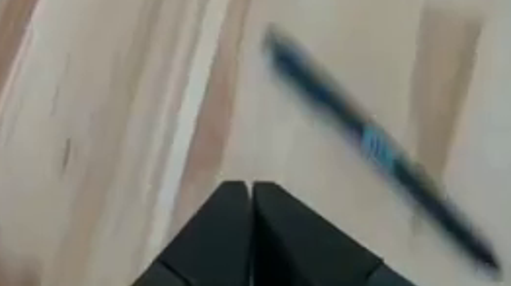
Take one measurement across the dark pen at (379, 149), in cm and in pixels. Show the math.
Physical span ≈ 14.5 cm
Edge pixels: (266, 36), (499, 269)
Span in pixels = √((499 - 266)² + (269 - 36)²) = 330 px
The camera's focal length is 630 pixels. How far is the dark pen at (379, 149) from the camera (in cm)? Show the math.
Depth = focal length × physical span / span in pixels = 630 × 14.5 / 330 = 27.7 cm
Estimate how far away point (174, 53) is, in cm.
29.5
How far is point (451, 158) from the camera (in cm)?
28.6
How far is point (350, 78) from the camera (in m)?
0.297
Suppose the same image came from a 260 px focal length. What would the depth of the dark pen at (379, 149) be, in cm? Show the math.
Depth = focal length × physical span / span in pixels = 260 × 14.5 / 330 = 11.4 cm
